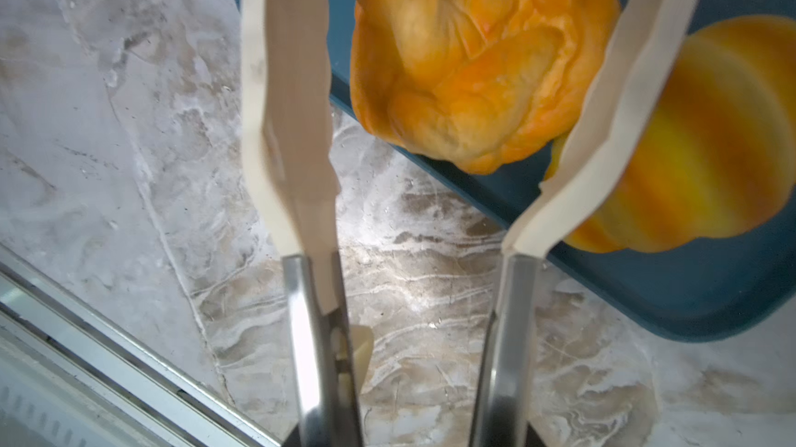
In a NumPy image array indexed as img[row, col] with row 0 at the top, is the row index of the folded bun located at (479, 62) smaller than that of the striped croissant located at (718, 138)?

yes

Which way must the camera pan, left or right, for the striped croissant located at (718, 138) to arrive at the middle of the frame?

right

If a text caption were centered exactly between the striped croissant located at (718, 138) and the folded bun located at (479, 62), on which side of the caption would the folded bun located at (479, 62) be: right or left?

left

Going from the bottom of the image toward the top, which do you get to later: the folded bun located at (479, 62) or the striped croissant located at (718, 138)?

the folded bun

